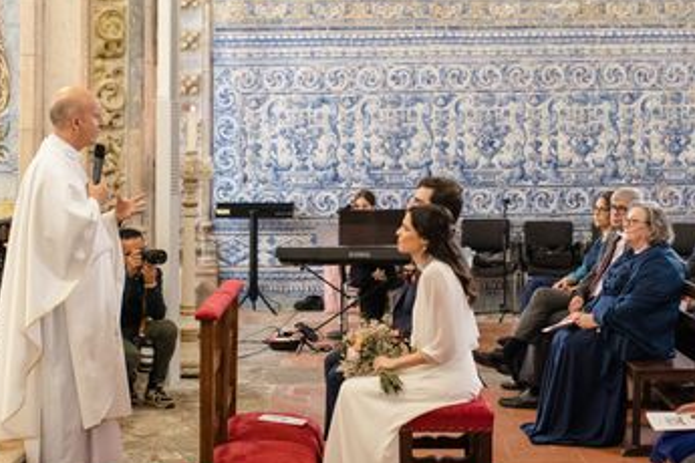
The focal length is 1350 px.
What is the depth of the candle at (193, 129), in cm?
1068.0
